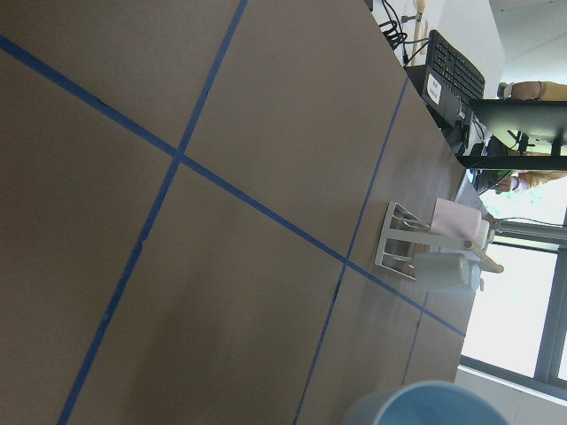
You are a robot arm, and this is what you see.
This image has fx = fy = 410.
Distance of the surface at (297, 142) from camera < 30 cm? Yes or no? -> No.
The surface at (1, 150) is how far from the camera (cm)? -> Approx. 33.6 cm.
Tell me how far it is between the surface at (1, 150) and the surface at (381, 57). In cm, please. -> Approx. 62.5 cm.
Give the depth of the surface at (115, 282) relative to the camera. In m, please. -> Approx. 0.424 m.
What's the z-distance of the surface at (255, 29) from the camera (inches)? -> Approx. 20.5 in.
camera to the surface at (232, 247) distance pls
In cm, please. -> Approx. 53.7 cm.
